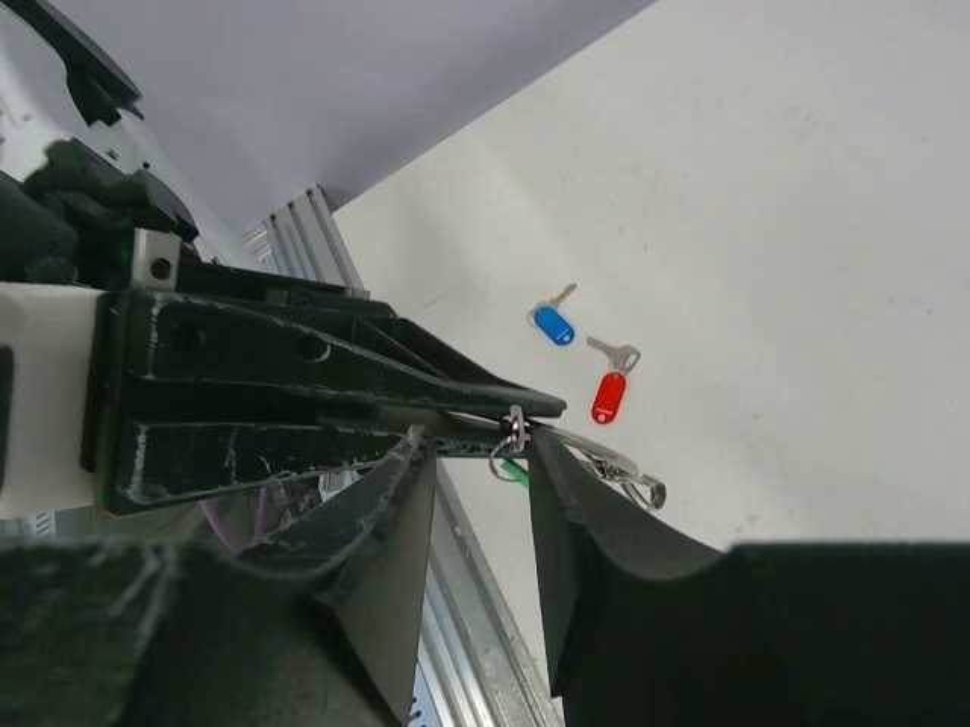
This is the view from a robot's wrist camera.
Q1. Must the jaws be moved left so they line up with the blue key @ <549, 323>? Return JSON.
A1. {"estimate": false}

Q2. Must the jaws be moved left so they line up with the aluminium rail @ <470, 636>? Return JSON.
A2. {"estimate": true}

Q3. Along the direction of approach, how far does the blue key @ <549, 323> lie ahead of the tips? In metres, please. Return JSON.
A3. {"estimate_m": 0.314}

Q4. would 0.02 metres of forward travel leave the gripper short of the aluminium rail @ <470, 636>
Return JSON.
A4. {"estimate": true}

